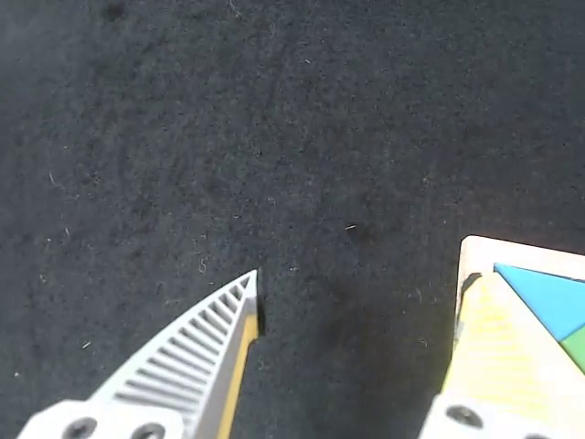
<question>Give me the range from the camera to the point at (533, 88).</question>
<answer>7.8 inches.</answer>
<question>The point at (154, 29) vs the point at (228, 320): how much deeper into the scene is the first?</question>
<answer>4.4 inches.</answer>
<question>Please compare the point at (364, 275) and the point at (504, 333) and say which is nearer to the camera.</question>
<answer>The point at (504, 333).</answer>
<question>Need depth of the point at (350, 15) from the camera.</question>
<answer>8.6 inches.</answer>
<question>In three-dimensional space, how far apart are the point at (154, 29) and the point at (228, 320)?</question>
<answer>6.9 inches.</answer>
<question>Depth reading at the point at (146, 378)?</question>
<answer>3.4 inches.</answer>
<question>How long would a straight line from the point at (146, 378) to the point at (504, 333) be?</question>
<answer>3.2 inches.</answer>
